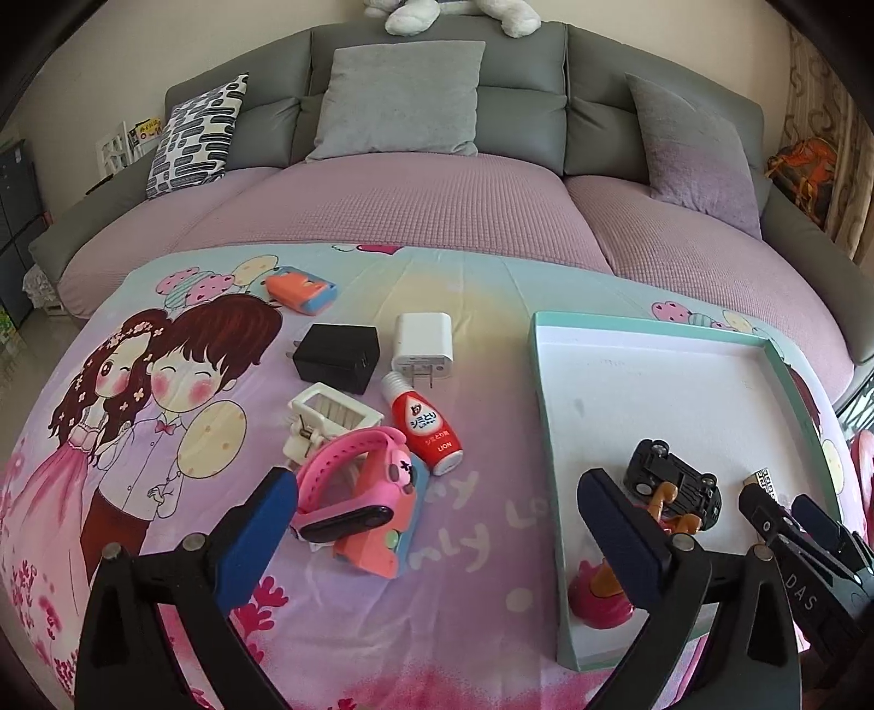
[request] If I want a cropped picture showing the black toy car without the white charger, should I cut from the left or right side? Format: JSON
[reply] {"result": "left"}
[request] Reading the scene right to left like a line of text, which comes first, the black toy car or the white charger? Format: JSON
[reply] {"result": "the black toy car"}
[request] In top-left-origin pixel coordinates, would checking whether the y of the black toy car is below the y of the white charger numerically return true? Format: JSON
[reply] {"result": "no"}
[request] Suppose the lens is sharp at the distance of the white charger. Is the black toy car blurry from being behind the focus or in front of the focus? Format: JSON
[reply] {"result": "in front of the focus"}
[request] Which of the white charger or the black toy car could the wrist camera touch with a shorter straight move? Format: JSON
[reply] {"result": "the black toy car"}
